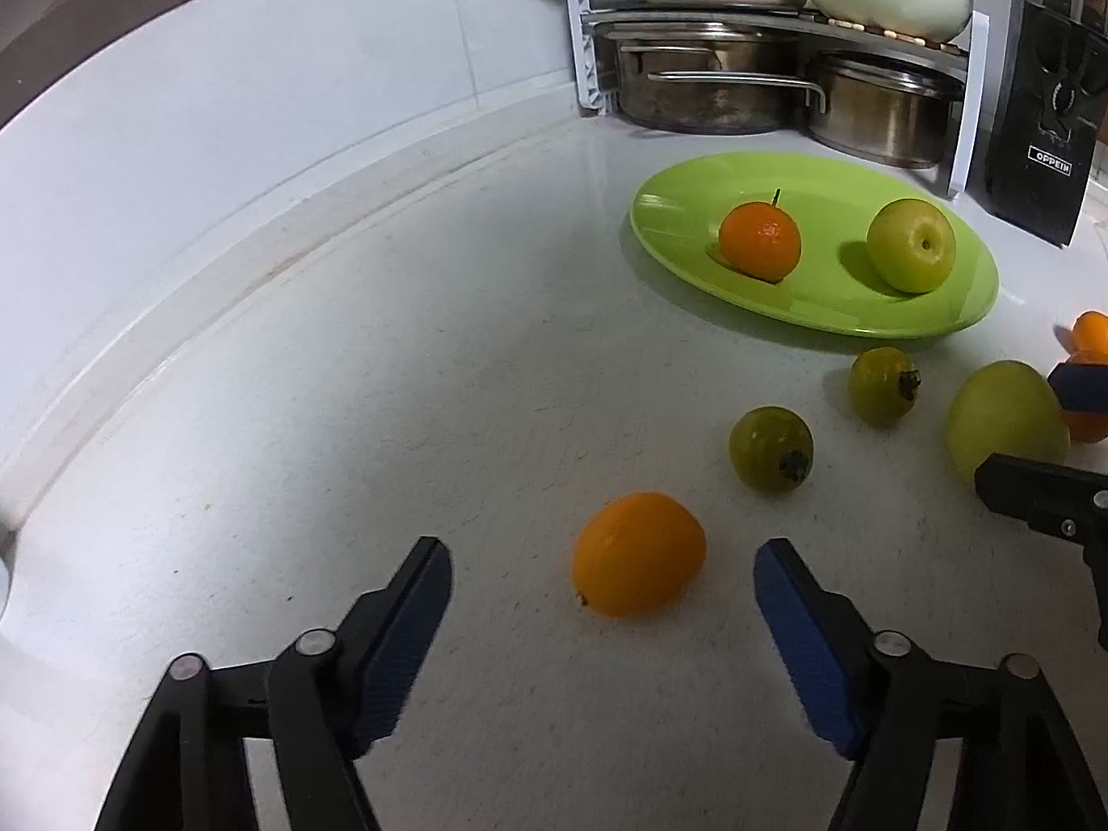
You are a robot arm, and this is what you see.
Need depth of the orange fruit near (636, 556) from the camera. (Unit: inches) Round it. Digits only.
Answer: 5
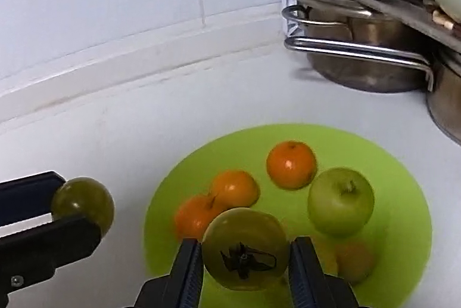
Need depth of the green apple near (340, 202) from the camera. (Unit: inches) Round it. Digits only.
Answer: 10
